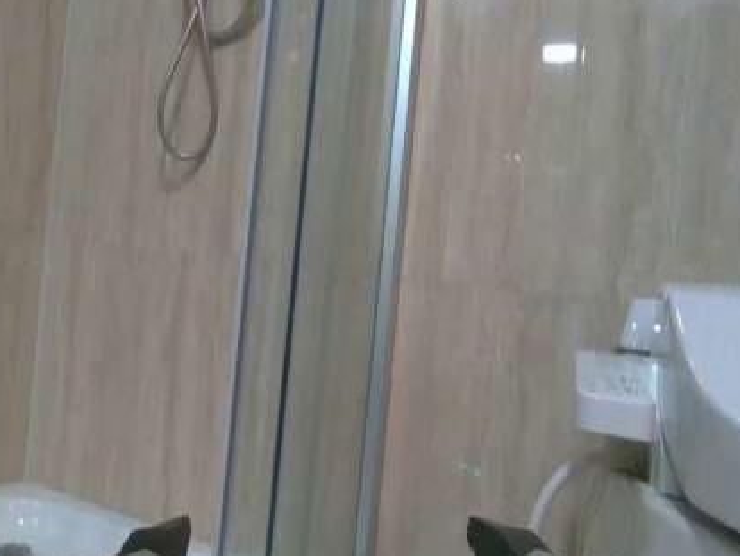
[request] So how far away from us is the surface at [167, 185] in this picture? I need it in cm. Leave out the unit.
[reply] 126.4
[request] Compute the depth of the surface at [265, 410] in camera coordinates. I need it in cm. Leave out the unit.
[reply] 71.5
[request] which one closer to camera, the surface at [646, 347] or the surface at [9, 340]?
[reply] surface at [646, 347]
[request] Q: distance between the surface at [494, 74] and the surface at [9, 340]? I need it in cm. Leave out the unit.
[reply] 112.5
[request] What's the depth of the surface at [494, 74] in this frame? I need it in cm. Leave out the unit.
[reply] 109.6
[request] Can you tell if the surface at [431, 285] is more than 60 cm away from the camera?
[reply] yes
